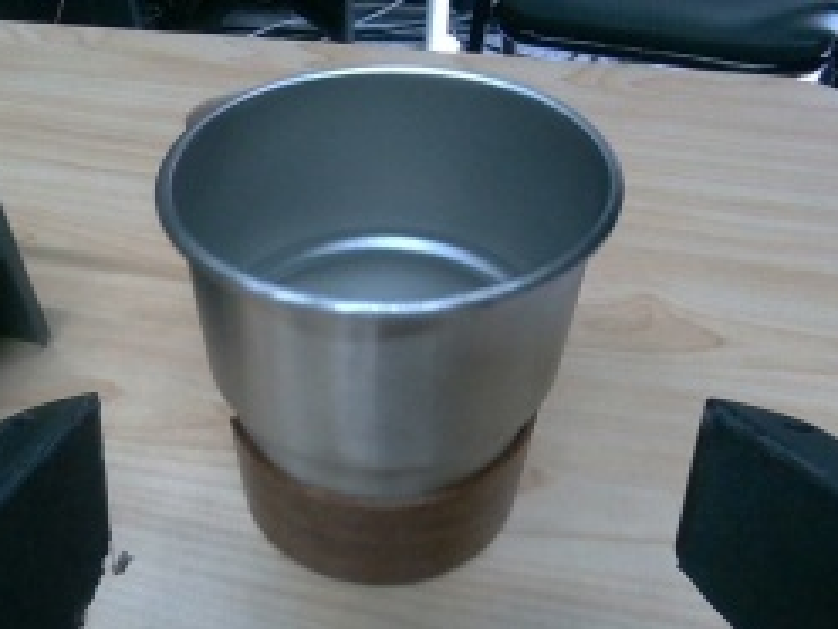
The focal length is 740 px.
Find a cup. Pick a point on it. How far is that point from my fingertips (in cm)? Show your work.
Where the fingertips would meet: at (378, 448), depth ≈ 11.2 cm
Cup: at (390, 339), depth ≈ 10.8 cm
Ahead = object depth - fingertip depth = 10.8 - 11.2 = -0.4 cm
Right of the fingertips ≈ 0.1 cm
Down from the fingertips ≈ -1.6 cm
Straight-line distance = sqrt(ahead^2 + right^2 + down^2) = sqrt((-0.4)^2 + 0.1^2 + (-1.6)^2) = 1.7 cm
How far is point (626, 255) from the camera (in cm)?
24.0
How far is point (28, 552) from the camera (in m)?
0.071
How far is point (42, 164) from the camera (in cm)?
30.1
